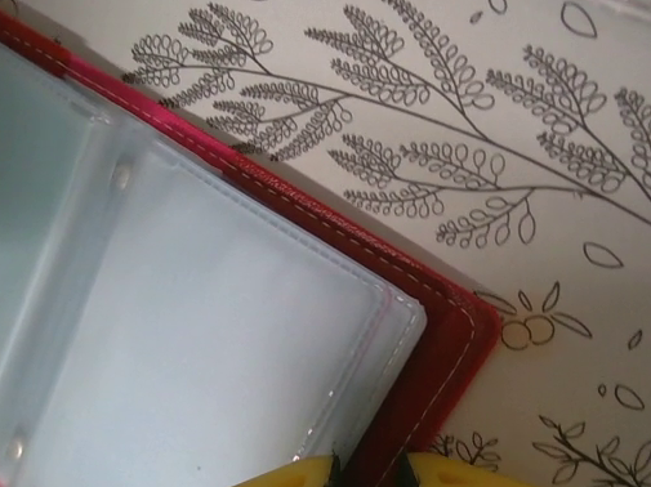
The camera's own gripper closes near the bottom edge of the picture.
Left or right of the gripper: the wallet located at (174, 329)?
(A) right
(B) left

B

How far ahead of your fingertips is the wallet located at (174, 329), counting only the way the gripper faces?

16 mm

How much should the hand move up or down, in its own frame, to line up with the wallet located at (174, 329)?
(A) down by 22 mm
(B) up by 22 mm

B

